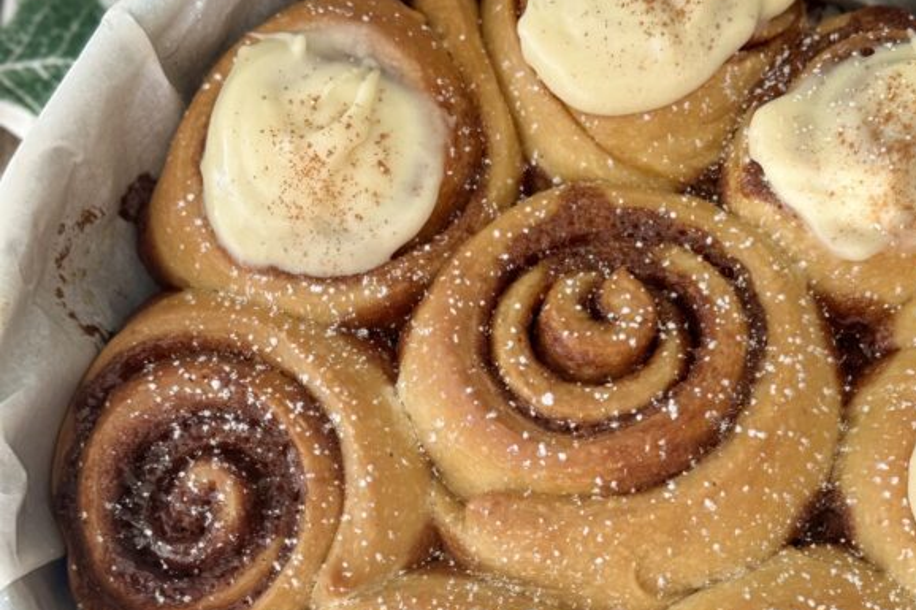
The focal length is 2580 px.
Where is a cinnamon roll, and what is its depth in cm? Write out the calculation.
Pixel: (618, 396)
Opposite edges: (414, 319), (823, 476)
Size in the image = √((823 - 414)² + (476 - 319)²) = 438 px
Real size ≈ 8.9 cm
Distance = focal length × real size / size in the image = 2580 × 8.9 / 438 = 52.4 cm
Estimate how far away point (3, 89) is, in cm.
60.7
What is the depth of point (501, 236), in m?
0.541
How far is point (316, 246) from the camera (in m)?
0.533
